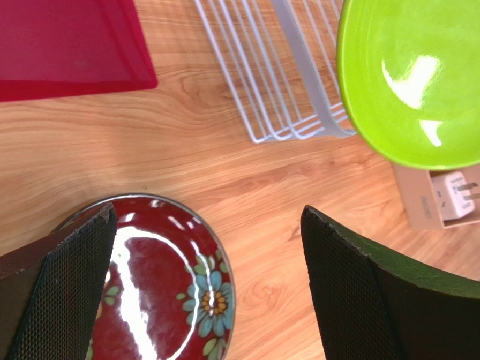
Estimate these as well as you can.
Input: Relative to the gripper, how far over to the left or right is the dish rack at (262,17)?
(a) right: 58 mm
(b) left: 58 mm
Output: a
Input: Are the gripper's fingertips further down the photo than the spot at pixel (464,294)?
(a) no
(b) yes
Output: a
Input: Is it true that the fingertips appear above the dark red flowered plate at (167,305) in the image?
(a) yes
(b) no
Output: a
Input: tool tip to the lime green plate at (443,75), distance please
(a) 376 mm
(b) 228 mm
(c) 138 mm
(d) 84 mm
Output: c
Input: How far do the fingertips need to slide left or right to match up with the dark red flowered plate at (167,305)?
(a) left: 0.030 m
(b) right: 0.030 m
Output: a
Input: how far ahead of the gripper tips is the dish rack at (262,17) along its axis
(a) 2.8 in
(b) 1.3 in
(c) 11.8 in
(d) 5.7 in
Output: c
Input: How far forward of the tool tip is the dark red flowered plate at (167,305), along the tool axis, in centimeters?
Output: 0.7 cm.
